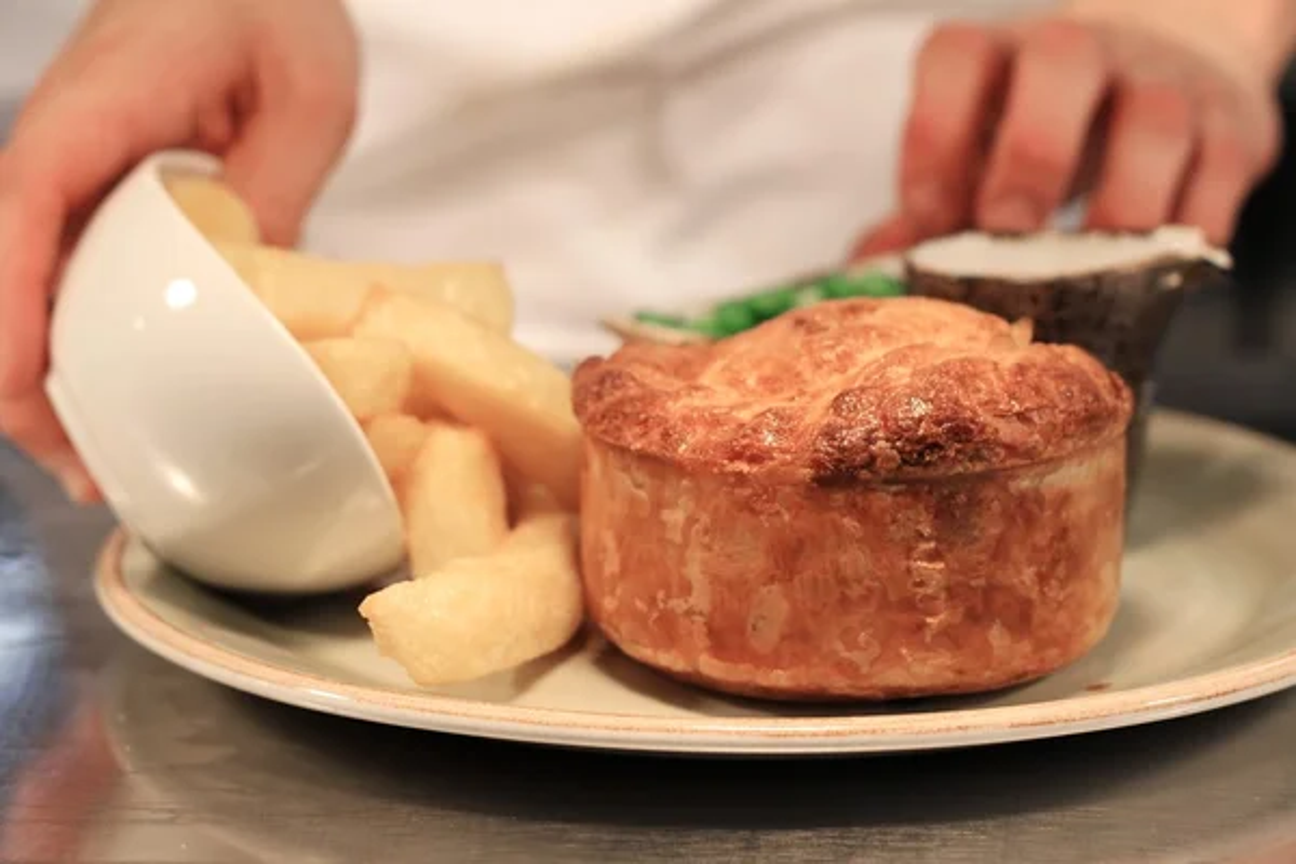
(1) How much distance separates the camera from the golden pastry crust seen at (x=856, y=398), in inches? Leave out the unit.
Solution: 17.0
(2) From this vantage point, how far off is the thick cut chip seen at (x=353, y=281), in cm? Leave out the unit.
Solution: 49.4
